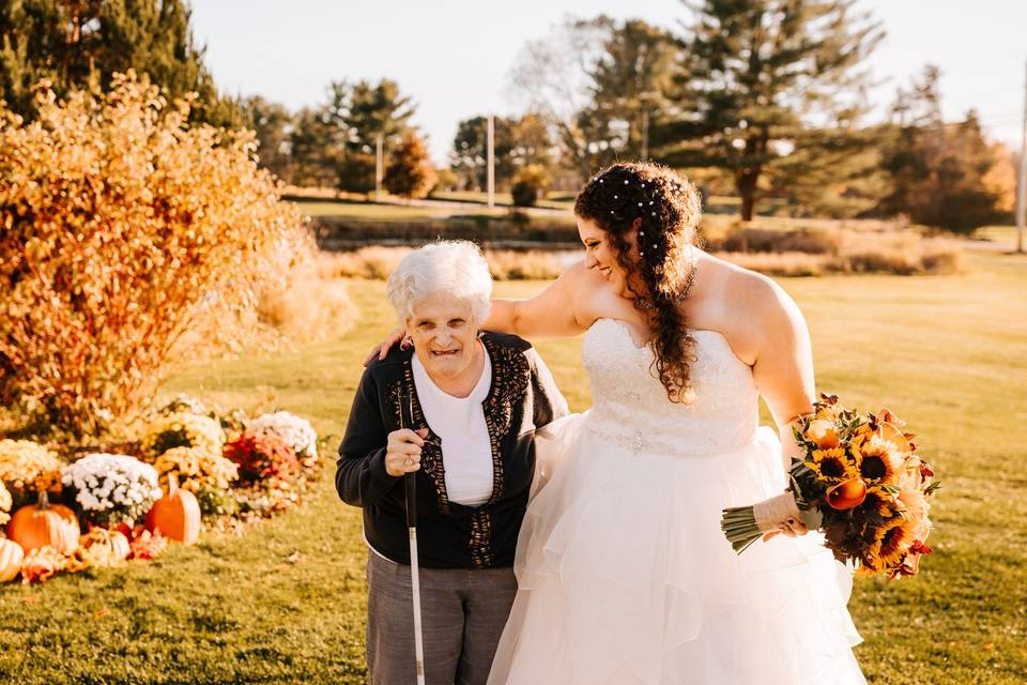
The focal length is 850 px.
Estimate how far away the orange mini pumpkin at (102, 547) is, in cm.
503.1
